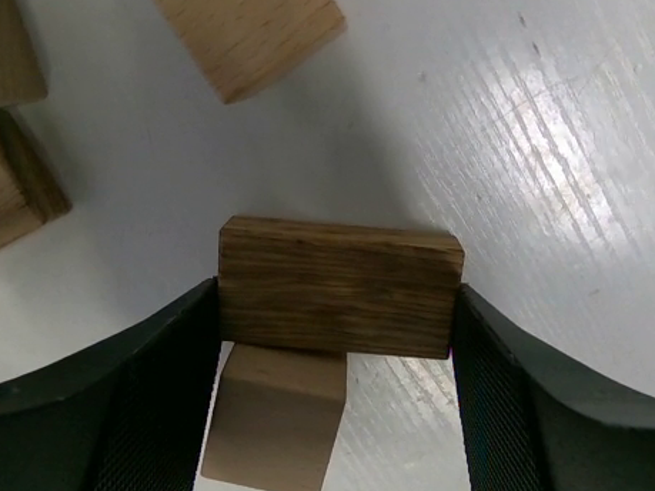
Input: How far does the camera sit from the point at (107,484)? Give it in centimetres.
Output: 8 centimetres
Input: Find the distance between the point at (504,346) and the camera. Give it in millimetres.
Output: 99 millimetres
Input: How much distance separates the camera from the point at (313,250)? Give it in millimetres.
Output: 135 millimetres
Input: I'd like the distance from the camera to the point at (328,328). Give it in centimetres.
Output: 14 centimetres
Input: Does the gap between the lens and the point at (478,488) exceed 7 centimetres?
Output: yes
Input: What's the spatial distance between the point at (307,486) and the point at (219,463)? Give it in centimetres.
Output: 2 centimetres
